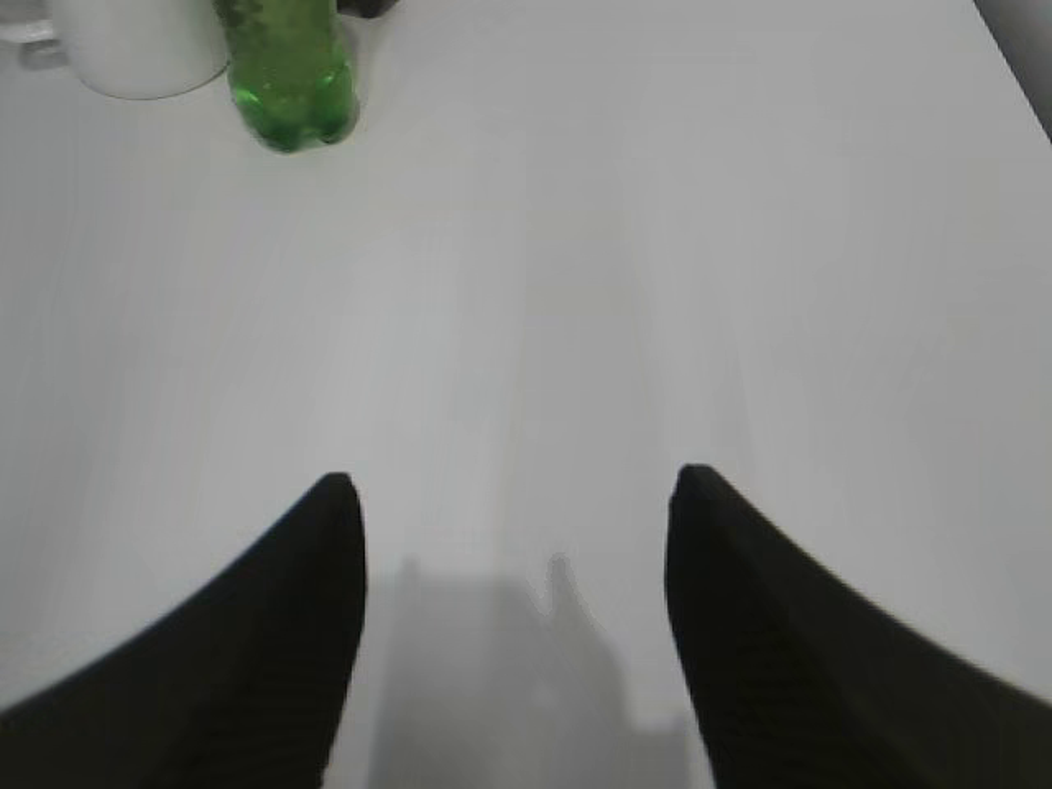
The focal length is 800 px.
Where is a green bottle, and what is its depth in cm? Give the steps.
Position in the image: (290, 69)
Edge pixels: (229, 80), (347, 58)
Span in the image = √((347 - 229)² + (80 - 58)²) = 120 px
True span ≈ 5.5 cm
Distance from the camera = focal length · true span / span in the image = 800 · 5.5 / 120 = 36.7 cm
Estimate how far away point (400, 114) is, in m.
0.424
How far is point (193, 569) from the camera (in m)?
0.283
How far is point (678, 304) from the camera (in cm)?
35.8
